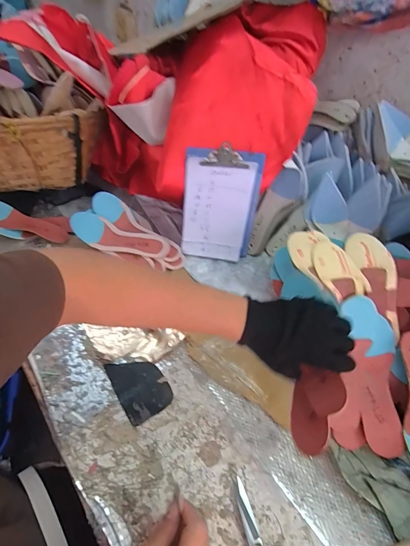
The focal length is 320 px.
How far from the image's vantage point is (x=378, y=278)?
0.547 meters

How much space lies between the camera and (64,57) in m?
0.730

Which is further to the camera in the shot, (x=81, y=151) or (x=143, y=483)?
(x=81, y=151)

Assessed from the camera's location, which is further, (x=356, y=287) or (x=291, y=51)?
(x=291, y=51)

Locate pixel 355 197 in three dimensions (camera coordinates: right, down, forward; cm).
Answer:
(29.3, -14.5, 64.7)

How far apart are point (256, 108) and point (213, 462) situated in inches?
24.67

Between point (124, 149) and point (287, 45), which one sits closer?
point (287, 45)

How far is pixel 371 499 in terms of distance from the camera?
1.338 ft

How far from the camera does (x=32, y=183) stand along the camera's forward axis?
29.15 inches

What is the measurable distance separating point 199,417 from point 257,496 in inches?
4.94

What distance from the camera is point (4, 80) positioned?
0.736 m

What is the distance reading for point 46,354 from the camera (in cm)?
51.1

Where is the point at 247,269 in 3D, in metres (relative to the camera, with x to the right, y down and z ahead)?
(0.092, -0.006, 0.711)

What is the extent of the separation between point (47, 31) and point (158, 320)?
0.743m

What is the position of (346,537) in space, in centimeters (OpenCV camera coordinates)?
(17.8, 33.3, 38.9)

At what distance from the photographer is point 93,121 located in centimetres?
73.9

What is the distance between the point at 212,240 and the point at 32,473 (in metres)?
0.548

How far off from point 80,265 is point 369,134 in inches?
25.41

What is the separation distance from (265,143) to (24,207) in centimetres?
59.4

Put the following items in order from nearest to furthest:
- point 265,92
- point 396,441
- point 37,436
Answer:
point 396,441 < point 265,92 < point 37,436

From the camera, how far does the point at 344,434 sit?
1.544ft

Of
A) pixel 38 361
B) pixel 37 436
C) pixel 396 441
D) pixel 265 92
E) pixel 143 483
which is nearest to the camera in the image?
pixel 143 483

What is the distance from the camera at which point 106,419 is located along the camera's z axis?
1.474 ft
